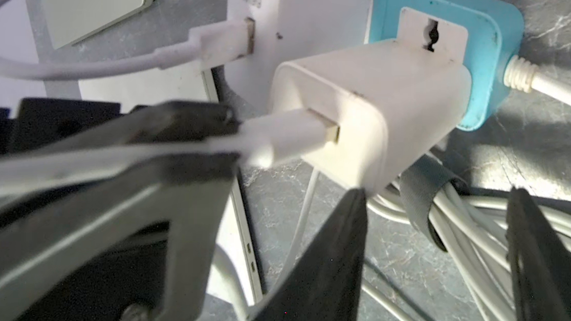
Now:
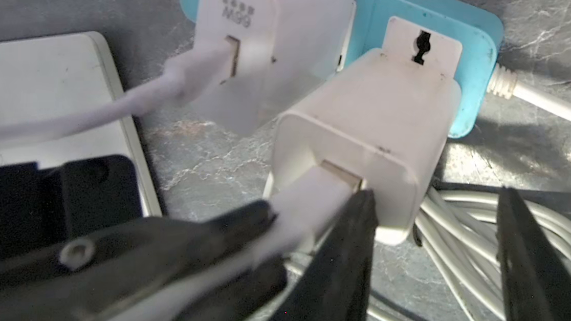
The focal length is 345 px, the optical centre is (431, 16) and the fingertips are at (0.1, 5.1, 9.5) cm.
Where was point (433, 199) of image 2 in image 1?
[449, 196]
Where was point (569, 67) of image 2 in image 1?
out of view
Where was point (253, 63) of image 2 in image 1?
[263, 39]
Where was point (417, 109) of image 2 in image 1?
[408, 76]
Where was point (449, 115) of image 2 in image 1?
[451, 95]
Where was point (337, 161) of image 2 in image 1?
[319, 109]
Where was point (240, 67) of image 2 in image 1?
[256, 45]
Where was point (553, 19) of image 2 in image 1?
[570, 2]
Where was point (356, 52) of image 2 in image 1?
[373, 42]
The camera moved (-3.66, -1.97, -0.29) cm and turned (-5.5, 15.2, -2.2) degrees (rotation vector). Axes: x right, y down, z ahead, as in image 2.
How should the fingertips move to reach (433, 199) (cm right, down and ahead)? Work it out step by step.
In image 1: (449, 196)
Lens distortion: small
With the camera's turn undone = (449, 196) rotated by (5.5, -15.2, 2.2) degrees = (351, 158)
Shift in x = 351 - 433 = -82 px
Pixels from centre = 351 - 431 = -80 px
Depth = (focal length * move right - pixels from centre * move ahead) / shift = (345 * (-3.66) - (-80) * (-0.29)) / (-82) = (-1262.7 - 23.2) / (-82) = -1285.9 / (-82) = 15.7 cm
Right of the camera: about 0.1 cm
Down from the camera: about 7.7 cm
Offset = (right, down, depth) - fingertips = (0.1, 7.7, 15.7) - (0.1, 5.1, 9.5) = (0.0, 2.6, 6.2) cm
Would closing now pinch that exact spot? no
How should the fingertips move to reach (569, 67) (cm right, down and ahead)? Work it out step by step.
In image 1: out of view, so can't triangulate
Depth by eye: about 15.9 cm
Right of the camera: about 6.3 cm
Down from the camera: about 2.2 cm
Offset = (right, down, depth) - fingertips = (6.3, 2.2, 15.9) - (0.1, 5.1, 9.5) = (6.2, -2.9, 6.4) cm
Would closing now pinch that exact spot? no
